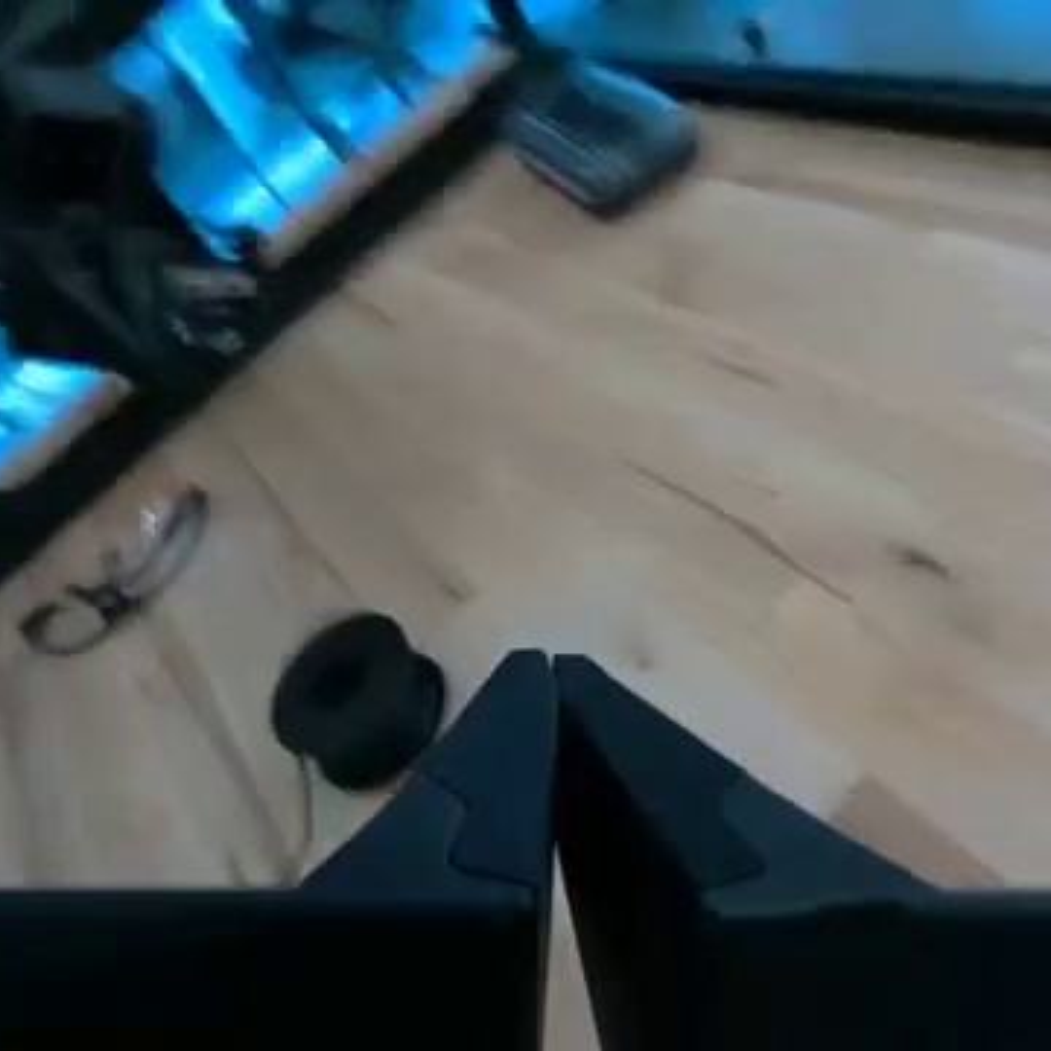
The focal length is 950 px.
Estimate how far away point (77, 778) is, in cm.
48.9
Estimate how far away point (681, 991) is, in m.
0.060
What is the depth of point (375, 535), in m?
0.491
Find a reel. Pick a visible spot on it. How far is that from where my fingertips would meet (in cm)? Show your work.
Where the fingertips would meet: pixel (552, 690), depth: about 10.9 cm
Reel: pixel (360, 702), depth: about 37.6 cm
Forward = object depth - fingertip depth = 37.6 - 10.9 = 26.7 cm
Right of the fingertips: about -5.1 cm
Down from the fingertips: about 5.0 cm
Straight-line distance = sqrt(forward^2 + right^2 + down^2) = sqrt(26.7^2 + (-5.1)^2 + 5.0^2) = 27.6 cm
